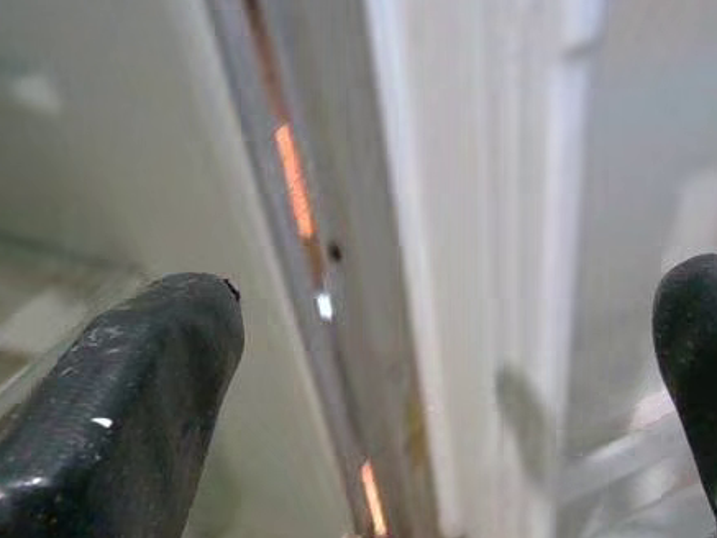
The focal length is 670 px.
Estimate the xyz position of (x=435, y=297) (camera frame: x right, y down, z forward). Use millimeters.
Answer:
(33, 12, 278)

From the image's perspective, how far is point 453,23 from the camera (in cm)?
18.0

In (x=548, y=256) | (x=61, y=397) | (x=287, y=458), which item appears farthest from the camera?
(x=287, y=458)

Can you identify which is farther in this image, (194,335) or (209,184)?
(209,184)

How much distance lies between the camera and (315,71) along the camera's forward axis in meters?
0.230

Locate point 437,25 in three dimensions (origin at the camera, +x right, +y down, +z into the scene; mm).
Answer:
(23, -69, 188)

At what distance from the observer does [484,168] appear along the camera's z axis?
198mm

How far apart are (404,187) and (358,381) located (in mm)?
125

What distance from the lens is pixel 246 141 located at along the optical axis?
26.2cm

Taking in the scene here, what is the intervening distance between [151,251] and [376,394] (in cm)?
13.4

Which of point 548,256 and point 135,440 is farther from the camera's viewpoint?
point 548,256

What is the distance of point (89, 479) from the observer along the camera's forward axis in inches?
2.38

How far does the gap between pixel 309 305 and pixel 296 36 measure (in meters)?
0.132

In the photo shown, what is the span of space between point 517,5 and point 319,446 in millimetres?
302

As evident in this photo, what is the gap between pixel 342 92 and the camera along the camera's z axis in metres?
0.236

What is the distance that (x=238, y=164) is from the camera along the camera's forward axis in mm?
273

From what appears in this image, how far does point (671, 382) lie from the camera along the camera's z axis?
0.091 metres

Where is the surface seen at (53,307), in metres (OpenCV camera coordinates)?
(-0.140, 0.018, 0.316)

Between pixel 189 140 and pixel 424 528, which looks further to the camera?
pixel 424 528

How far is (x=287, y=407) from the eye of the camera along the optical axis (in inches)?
15.05

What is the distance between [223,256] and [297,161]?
3.11 inches

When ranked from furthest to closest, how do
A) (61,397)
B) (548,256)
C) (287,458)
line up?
(287,458), (548,256), (61,397)
